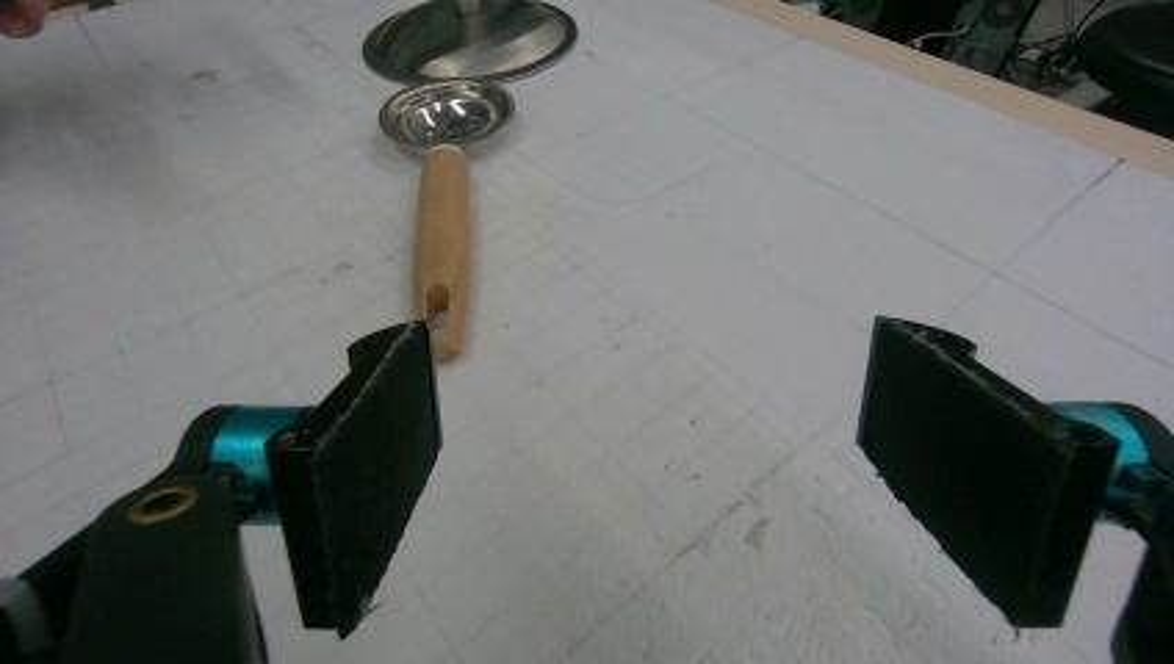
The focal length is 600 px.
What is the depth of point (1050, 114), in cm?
33.4
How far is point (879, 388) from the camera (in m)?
0.103
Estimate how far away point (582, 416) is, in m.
0.210
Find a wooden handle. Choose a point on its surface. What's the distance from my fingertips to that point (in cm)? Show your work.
Where the fingertips would meet: at (633, 366), depth ~ 11.2 cm
Wooden handle: at (441, 217), depth ~ 25.8 cm
Ahead = object depth - fingertip depth = 25.8 - 11.2 = 14.6 cm
Right of the fingertips ~ -7.1 cm
Down from the fingertips ~ -5.5 cm
Total distance = sqrt(ahead**2 + right**2 + down**2) = sqrt(14.6**2 + (-7.1)**2 + (-5.5)**2) = 17.1 cm
